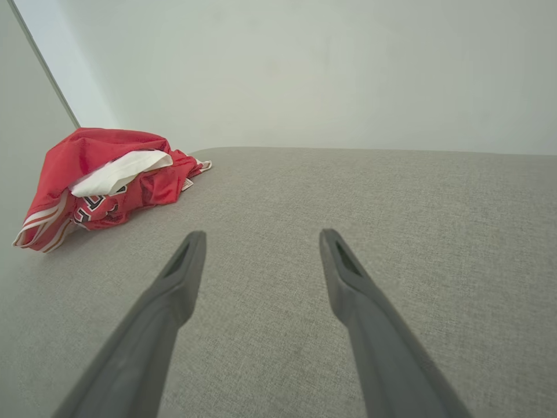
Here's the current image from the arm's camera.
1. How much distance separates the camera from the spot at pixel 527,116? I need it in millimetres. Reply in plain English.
The camera is 440 millimetres from the spot at pixel 527,116.
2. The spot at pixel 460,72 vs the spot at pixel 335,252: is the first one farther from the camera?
Yes.
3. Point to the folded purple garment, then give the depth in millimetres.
There isn't a folded purple garment in this view.
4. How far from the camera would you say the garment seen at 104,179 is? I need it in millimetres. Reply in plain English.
Close to 341 millimetres.
